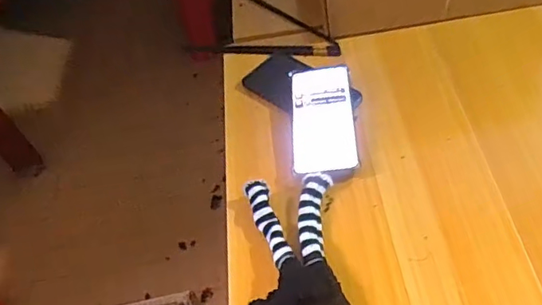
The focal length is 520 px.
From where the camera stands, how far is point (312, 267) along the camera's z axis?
479 millimetres

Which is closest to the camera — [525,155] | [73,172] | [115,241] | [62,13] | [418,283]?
[418,283]

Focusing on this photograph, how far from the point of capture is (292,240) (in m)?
0.533

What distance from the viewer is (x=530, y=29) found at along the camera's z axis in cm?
68.6

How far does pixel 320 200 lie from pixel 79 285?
0.727 metres

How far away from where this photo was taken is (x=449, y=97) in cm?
62.9

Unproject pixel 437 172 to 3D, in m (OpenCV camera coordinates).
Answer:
(0.186, 0.023, 0.560)

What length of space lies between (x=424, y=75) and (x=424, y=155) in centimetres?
13.3

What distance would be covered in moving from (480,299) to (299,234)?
7.39 inches

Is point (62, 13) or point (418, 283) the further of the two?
point (62, 13)

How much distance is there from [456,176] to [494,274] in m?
0.120

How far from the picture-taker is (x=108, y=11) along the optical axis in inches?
74.36

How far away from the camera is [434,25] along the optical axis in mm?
715

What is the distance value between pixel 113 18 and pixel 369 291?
1.665m

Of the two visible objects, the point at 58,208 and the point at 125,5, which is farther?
the point at 125,5

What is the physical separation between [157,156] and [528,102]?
0.828 m

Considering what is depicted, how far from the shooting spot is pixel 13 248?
115.9cm

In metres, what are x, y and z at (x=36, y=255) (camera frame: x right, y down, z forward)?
(-0.488, 0.216, 1.141)

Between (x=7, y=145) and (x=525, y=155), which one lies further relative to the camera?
(x=7, y=145)

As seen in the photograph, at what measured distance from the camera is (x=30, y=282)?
111.3 cm

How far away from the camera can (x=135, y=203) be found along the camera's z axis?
3.817 ft

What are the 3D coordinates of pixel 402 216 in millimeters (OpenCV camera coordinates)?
(140, 68, 534)

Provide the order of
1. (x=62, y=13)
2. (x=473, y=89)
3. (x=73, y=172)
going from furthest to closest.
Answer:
(x=62, y=13) > (x=73, y=172) > (x=473, y=89)
